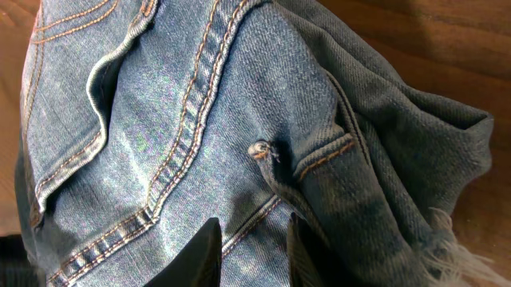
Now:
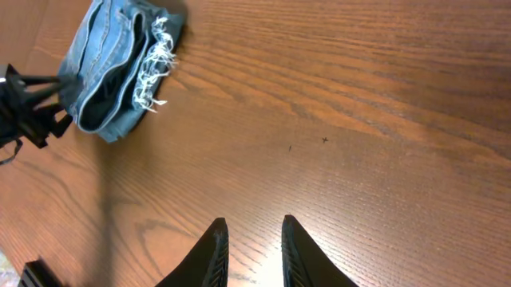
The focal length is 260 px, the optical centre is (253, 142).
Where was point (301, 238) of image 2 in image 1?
on the gripper
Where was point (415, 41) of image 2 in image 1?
out of view
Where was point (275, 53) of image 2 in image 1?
out of view
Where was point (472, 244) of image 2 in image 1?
out of view
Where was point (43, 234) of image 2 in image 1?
out of view
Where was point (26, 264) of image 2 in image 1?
out of view
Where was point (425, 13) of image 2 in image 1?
out of view
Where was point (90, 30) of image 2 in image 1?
out of view
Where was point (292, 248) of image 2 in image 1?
on the gripper
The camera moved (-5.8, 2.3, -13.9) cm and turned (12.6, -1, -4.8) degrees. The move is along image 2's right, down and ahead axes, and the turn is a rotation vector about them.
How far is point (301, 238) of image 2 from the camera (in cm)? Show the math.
Same point in image 1: it moves with the camera, so can't triangulate
Estimated depth ≈ 7.4 cm
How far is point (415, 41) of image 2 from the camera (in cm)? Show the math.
Same point in image 1: out of view, so can't triangulate
Estimated depth ≈ 23.9 cm
